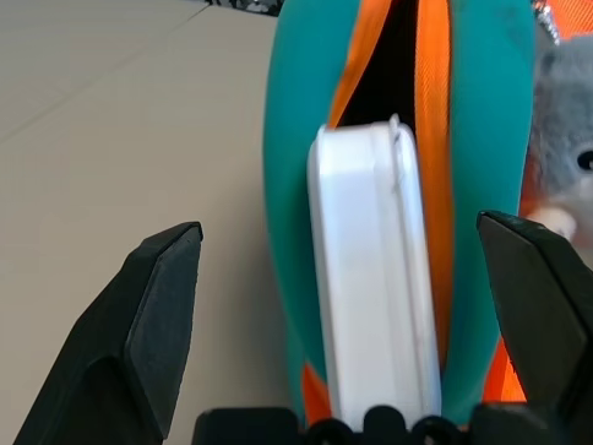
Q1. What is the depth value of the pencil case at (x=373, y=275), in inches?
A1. 5.3 in

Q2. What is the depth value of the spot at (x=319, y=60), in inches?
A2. 6.4 in

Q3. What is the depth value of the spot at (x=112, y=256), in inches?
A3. 14.6 in

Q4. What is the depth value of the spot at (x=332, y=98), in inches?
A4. 6.4 in

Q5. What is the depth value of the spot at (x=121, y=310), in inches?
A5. 3.4 in

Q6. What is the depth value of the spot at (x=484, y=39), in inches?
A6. 5.8 in

